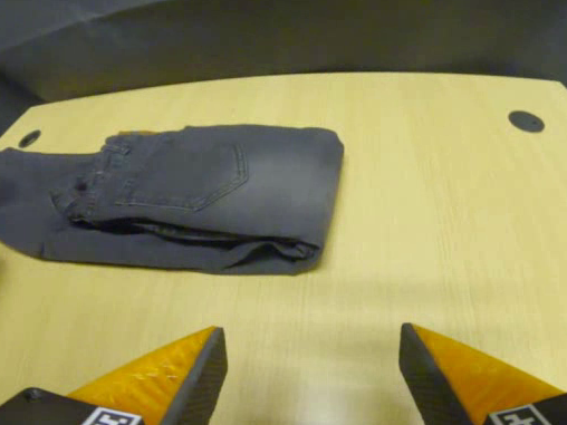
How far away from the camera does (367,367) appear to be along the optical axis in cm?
22.6

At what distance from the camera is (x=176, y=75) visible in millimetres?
537

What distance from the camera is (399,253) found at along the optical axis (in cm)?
28.7

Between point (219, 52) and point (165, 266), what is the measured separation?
37.7 cm

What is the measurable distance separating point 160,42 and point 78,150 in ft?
0.744

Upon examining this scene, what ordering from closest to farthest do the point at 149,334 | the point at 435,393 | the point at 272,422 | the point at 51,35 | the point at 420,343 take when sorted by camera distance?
the point at 435,393 → the point at 420,343 → the point at 272,422 → the point at 149,334 → the point at 51,35

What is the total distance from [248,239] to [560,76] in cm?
52.8

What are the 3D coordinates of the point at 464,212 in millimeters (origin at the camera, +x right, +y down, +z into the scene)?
(168, 2, 304)

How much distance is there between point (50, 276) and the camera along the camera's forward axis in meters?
0.320

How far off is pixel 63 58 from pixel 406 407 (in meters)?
0.731

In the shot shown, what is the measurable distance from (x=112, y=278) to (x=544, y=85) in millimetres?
636

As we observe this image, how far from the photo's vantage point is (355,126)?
407 millimetres

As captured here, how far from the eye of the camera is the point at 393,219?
1.024 feet

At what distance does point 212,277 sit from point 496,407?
0.822ft

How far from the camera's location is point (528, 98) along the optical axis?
0.396 m

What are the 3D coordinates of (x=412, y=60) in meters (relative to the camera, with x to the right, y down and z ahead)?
(0.180, -0.242, 0.441)

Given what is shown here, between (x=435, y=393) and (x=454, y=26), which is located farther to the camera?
(x=454, y=26)

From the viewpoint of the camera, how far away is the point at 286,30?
439 millimetres

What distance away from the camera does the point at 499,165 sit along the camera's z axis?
0.336m

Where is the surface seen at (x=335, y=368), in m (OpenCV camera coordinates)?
(0.034, 0.126, 0.230)

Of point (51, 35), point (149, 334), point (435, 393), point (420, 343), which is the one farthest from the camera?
point (51, 35)

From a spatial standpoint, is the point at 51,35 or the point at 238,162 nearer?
the point at 238,162
